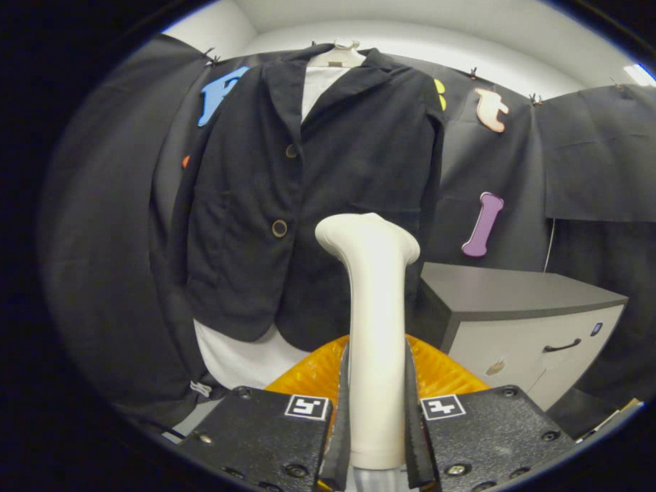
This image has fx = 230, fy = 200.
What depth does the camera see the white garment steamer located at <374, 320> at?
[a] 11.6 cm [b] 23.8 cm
a
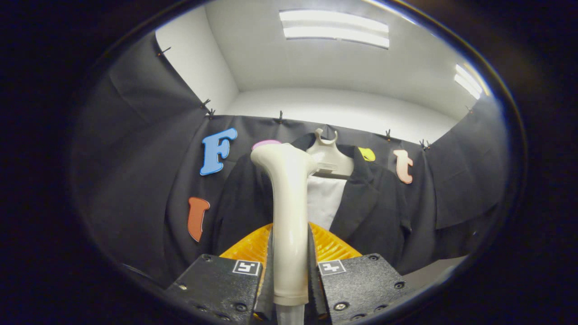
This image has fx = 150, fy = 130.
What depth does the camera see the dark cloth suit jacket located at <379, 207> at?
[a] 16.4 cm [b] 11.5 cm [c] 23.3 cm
c
